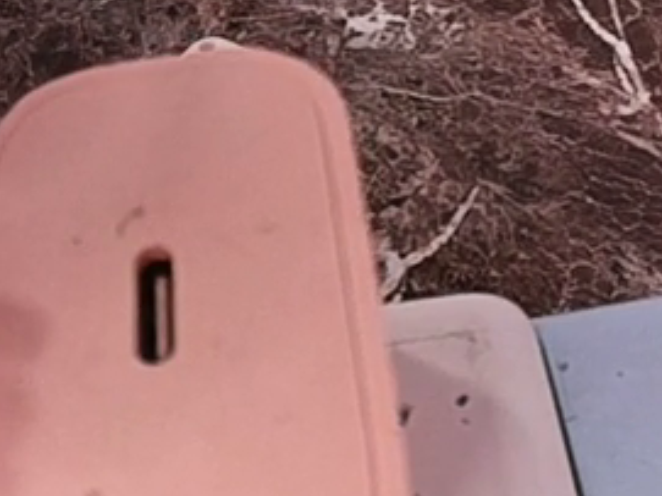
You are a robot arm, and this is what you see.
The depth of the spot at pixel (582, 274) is 30.7 cm.
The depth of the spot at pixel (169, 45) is 37.7 cm.
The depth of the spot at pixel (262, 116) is 6.5 cm.
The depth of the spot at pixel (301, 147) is 6.4 cm.
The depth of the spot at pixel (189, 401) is 5.8 cm.
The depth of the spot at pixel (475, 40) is 35.9 cm.
